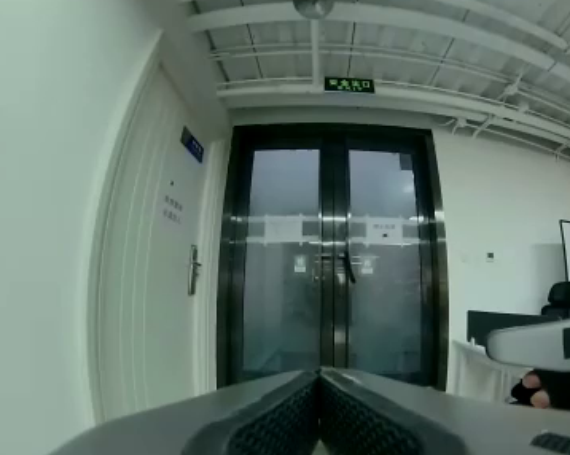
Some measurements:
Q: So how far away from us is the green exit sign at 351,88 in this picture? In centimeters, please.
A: I'd say 142.5 centimeters.
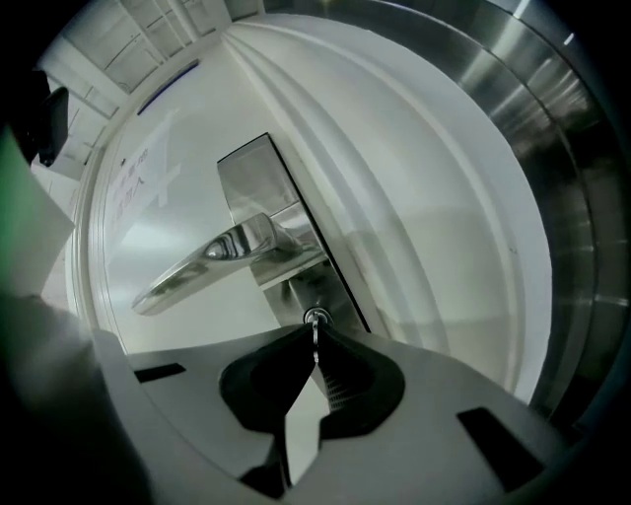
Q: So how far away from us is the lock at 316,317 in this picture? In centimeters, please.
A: I'd say 11.7 centimeters.
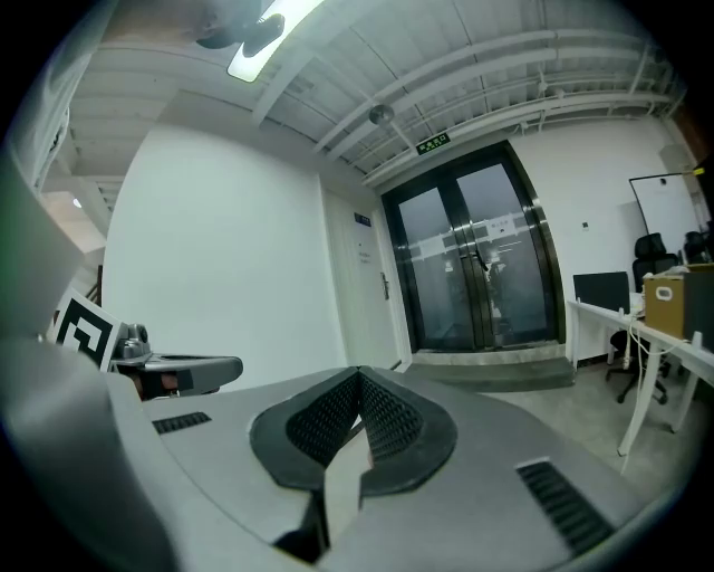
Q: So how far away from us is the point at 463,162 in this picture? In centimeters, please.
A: I'd say 164.5 centimeters.
